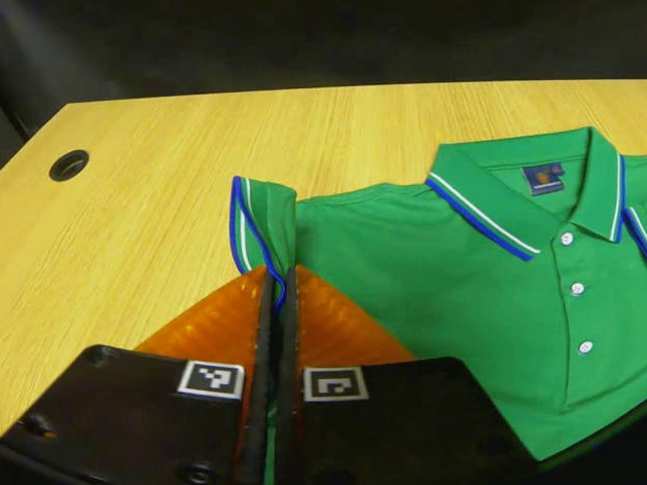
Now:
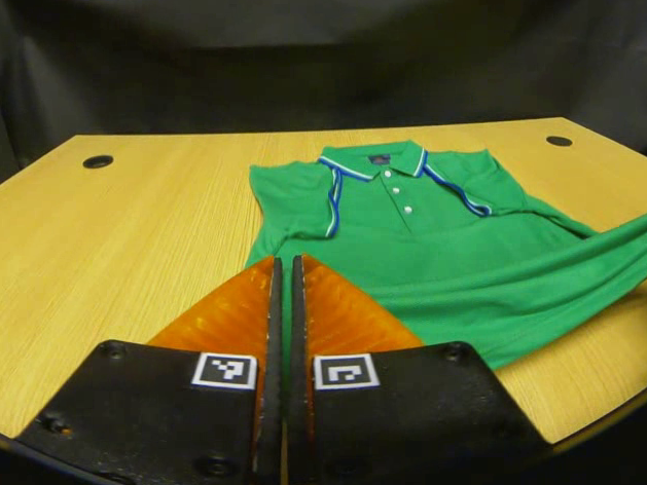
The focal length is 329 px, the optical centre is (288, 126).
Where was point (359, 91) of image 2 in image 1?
[493, 16]
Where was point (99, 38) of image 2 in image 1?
out of view
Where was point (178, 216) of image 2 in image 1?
hidden
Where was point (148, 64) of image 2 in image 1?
out of view
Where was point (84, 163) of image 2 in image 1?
[56, 175]
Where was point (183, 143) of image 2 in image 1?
[195, 123]
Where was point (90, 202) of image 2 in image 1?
[46, 270]
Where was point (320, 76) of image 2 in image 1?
out of view
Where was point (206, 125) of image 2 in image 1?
[241, 75]
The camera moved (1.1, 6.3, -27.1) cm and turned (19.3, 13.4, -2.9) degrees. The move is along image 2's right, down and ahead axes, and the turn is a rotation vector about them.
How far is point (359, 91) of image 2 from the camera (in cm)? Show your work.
Same point in image 1: (493, 16)
Lens distortion: too large to triangulate
Estimated depth: about 63.7 cm
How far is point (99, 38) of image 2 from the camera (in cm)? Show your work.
Same point in image 1: out of view, so can't triangulate
Estimated depth: about 60.7 cm
